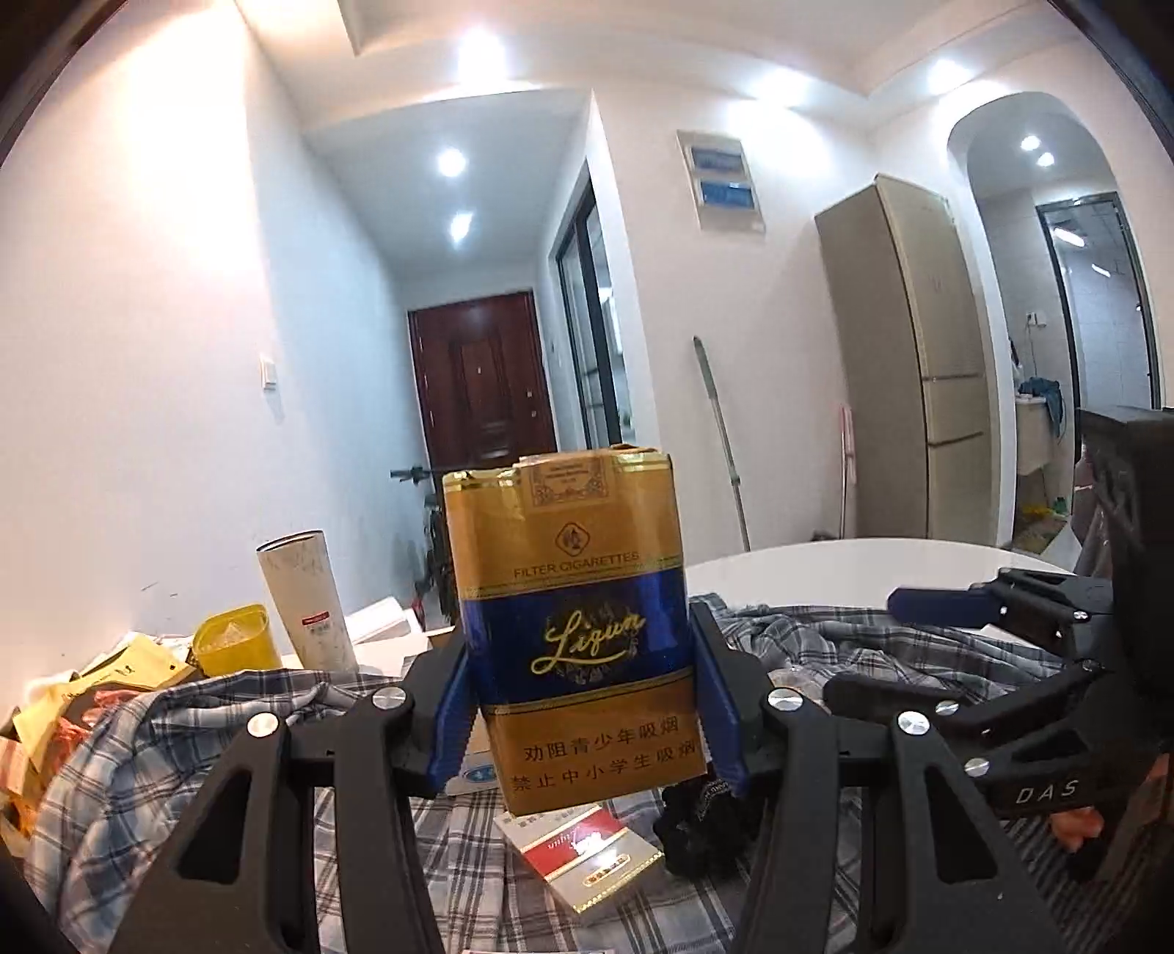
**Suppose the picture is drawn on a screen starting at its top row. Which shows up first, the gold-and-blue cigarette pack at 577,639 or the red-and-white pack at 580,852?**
the gold-and-blue cigarette pack

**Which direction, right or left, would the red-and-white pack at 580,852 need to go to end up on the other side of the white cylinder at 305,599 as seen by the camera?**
left

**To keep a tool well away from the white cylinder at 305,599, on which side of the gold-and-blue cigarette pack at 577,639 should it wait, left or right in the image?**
right

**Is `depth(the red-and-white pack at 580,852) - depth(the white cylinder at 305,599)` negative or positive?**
negative

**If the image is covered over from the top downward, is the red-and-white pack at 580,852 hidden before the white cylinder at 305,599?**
no

